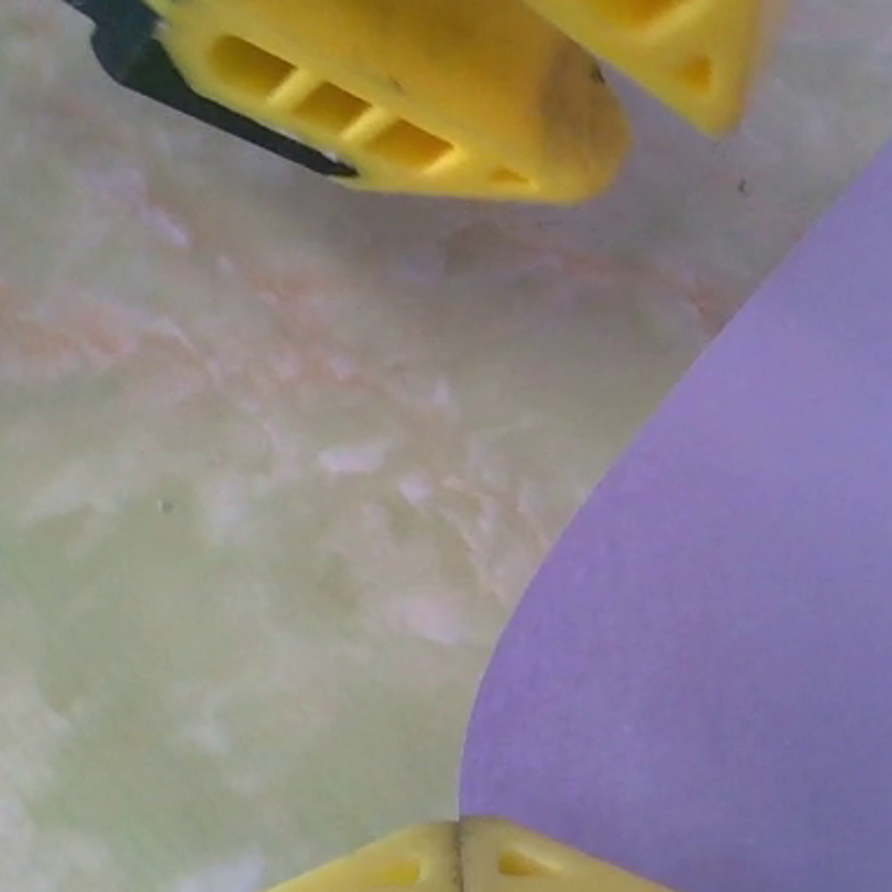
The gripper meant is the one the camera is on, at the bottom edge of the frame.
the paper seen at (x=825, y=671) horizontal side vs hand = right
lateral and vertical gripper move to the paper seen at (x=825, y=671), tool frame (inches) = right: 2.6 and down: 0.9
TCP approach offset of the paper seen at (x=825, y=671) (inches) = 2.6
